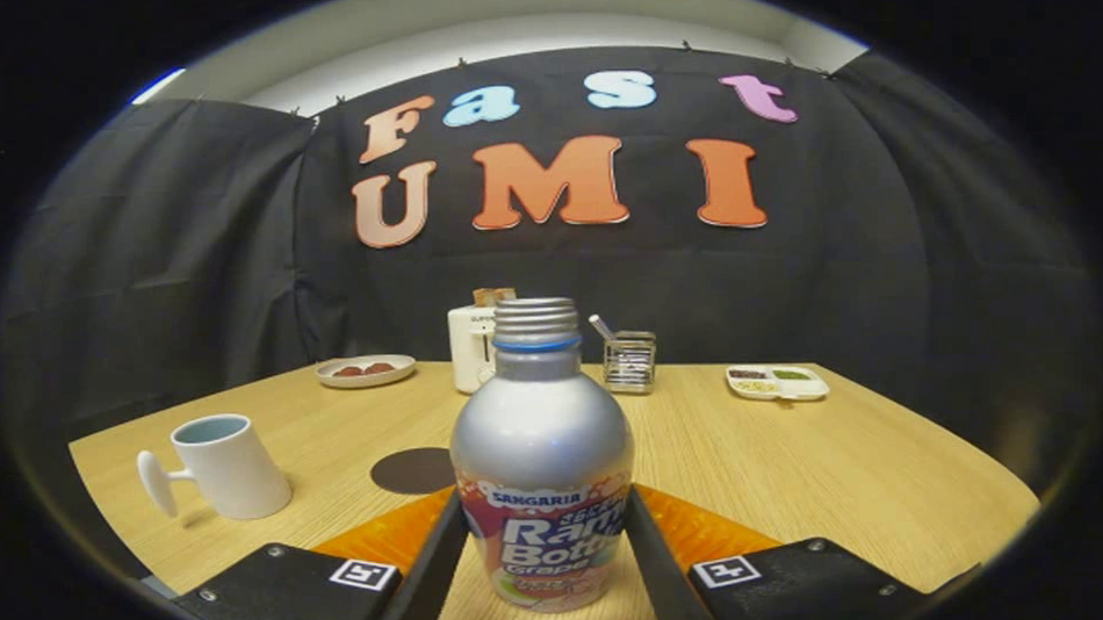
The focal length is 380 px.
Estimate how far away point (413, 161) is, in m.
0.883
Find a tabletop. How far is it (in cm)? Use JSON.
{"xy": [827, 473], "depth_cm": 24.5}
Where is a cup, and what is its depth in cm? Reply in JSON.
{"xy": [229, 467], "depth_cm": 19.1}
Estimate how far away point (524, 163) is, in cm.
81.8
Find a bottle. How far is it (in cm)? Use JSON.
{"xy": [542, 461], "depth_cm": 10.6}
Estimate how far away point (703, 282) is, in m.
0.793
